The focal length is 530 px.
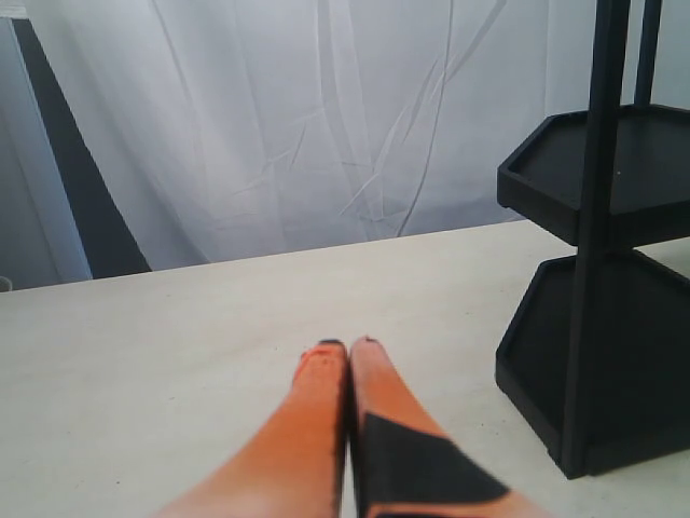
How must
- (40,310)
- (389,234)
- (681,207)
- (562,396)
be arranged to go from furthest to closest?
(389,234) → (40,310) → (562,396) → (681,207)

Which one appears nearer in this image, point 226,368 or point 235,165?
point 226,368

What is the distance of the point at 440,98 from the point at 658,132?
35.1 cm

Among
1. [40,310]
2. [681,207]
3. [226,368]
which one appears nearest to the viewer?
[681,207]

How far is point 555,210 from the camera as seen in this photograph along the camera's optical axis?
1.036 feet

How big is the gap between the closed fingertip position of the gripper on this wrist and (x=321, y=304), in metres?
0.46

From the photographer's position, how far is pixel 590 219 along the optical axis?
0.938 ft

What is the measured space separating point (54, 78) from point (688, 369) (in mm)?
759

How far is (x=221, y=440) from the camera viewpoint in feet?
1.36

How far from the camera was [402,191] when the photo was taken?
78.2 cm

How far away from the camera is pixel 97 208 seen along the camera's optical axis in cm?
78.1

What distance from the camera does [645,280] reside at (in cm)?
51.4

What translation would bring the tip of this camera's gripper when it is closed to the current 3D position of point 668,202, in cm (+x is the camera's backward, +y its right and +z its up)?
(-17.5, 17.8, 5.0)

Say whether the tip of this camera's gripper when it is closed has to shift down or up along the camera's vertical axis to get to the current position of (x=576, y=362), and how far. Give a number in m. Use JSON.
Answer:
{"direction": "down", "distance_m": 0.044}

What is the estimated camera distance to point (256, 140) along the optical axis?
73.0cm

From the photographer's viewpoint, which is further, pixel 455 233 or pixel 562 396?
pixel 455 233

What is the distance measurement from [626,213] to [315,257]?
442 millimetres

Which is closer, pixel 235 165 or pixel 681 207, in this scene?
pixel 681 207

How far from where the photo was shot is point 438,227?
81.3 centimetres

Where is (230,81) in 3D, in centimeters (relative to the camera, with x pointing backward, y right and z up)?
(-69.3, -14.7, 20.0)

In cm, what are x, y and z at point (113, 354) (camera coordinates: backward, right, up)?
(-53.4, -22.9, -11.9)

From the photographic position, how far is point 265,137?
73.0cm

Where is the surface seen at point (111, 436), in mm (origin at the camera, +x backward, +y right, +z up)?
(-430, -186, -162)

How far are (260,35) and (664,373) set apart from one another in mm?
562

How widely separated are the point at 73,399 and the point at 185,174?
35.4cm

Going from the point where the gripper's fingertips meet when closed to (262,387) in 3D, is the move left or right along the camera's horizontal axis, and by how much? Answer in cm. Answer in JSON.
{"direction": "left", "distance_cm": 7.2}

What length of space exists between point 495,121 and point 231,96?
36.6 cm
